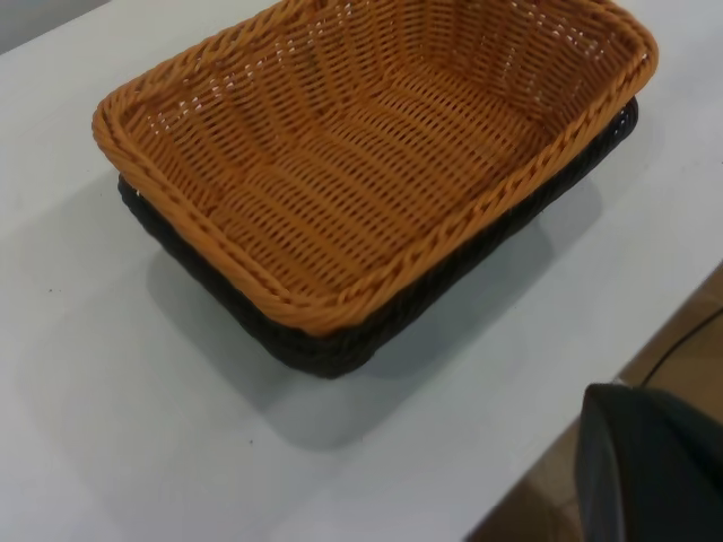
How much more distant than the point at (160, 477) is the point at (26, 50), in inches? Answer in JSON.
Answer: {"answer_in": 6.5}
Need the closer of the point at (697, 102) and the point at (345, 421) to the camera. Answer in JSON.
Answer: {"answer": "point at (345, 421)"}
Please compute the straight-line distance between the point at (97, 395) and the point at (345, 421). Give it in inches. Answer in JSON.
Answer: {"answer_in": 6.3}
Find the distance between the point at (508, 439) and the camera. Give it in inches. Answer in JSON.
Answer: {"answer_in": 17.2}
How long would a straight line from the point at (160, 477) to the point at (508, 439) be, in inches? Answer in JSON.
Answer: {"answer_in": 8.5}
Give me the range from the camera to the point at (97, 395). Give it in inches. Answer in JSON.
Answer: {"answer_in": 17.7}
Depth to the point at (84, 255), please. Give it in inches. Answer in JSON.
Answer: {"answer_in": 19.6}
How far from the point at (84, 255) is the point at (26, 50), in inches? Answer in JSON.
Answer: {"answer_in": 8.6}
